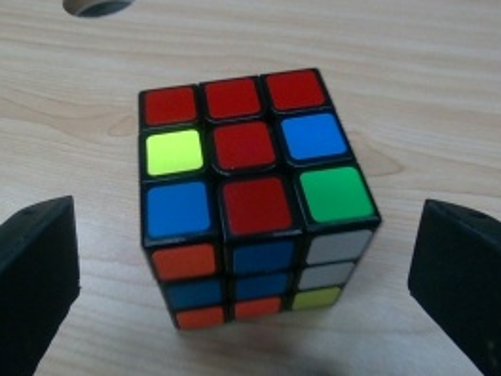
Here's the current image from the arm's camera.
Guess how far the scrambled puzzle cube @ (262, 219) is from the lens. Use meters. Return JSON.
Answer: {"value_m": 0.098}
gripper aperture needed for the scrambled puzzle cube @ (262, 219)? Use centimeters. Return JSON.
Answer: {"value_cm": 5.5}
